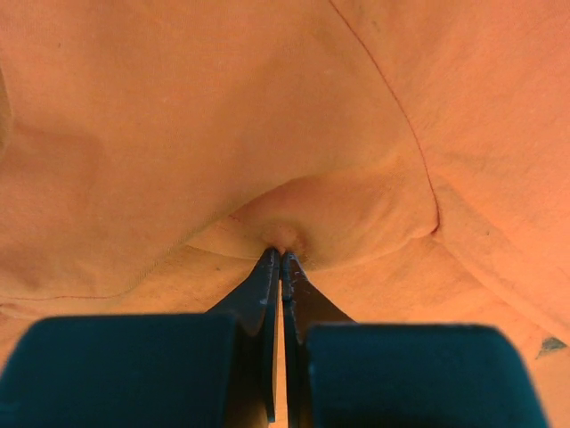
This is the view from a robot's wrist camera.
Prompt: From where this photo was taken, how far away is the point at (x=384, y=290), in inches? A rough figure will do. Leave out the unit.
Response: 7

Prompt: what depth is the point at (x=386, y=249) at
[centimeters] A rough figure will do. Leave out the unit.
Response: 16

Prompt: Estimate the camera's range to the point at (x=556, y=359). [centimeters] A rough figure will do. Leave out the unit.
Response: 21

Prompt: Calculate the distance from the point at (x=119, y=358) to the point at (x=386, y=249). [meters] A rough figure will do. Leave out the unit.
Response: 0.14

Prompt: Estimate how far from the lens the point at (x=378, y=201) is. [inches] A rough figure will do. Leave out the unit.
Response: 6

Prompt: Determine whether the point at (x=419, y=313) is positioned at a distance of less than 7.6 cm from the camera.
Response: no

